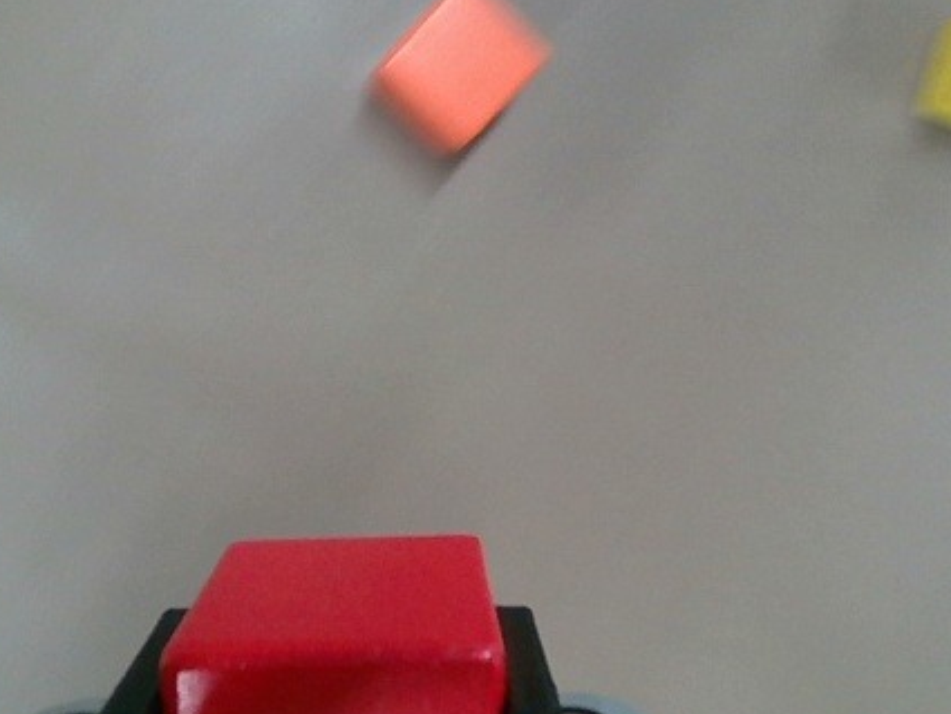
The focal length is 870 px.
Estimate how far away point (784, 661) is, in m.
0.474
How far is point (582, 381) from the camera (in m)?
0.434
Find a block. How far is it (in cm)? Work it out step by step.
Position in the image: (334, 670)
Endpoints: (162, 693), (504, 693)
Apparent span = 504 - 162 = 342 px
Actual span ≈ 4.9 cm
Distance from the camera = focal length · actual span / apparent span = 870 · 4.9 / 342 = 12.5 cm
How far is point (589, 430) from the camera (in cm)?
43.8
